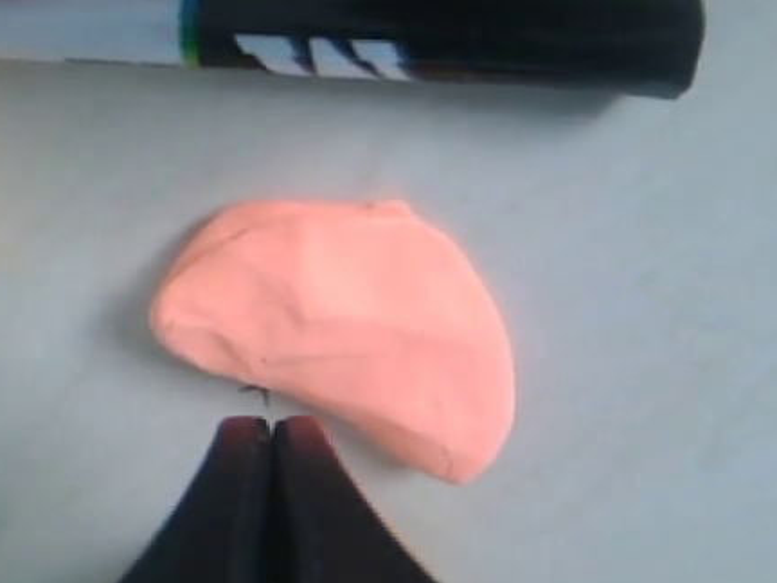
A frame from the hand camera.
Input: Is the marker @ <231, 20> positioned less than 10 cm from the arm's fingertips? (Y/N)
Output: Y.
